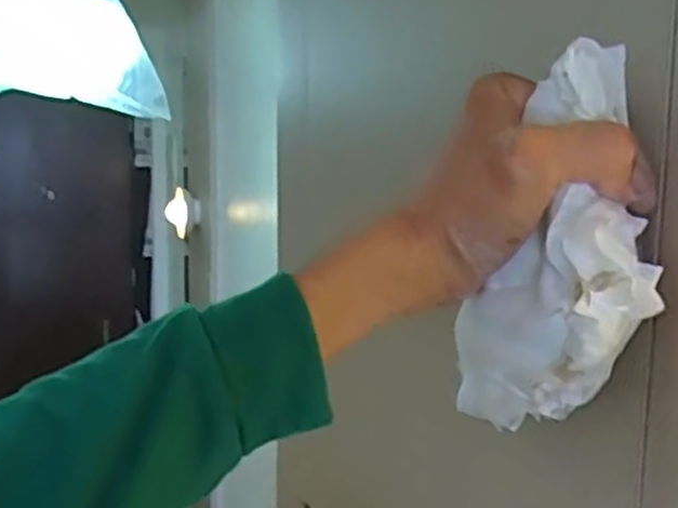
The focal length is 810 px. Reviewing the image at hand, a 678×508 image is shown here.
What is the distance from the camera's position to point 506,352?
36.7cm

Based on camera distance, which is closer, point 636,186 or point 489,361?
point 636,186

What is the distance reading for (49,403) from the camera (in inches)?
11.90

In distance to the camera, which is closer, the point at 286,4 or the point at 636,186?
the point at 636,186

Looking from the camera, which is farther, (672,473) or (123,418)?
(672,473)

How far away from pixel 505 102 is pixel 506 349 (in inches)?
4.28

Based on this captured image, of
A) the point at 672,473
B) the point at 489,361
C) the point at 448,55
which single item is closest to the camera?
the point at 672,473

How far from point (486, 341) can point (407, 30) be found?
60.7 cm

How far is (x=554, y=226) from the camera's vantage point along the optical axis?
0.319 m

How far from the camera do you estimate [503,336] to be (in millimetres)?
367

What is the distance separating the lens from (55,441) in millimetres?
293

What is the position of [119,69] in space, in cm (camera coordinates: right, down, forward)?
(-55.5, -46.6, 202.9)

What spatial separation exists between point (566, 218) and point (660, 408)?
8.9cm

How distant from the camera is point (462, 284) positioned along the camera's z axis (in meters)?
0.343

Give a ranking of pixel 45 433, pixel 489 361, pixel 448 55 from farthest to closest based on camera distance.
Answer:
pixel 448 55, pixel 489 361, pixel 45 433

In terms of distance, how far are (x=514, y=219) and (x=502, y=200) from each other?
0.033ft

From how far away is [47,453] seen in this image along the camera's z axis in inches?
11.44

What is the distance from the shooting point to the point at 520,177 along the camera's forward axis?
304 millimetres

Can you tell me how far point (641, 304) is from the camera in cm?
31.0

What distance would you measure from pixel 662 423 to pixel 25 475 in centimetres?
24.6

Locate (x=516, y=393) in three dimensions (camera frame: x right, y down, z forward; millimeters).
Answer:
(79, 62, 366)

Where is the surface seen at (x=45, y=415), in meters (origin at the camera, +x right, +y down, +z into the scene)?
(-0.110, 0.061, 0.299)
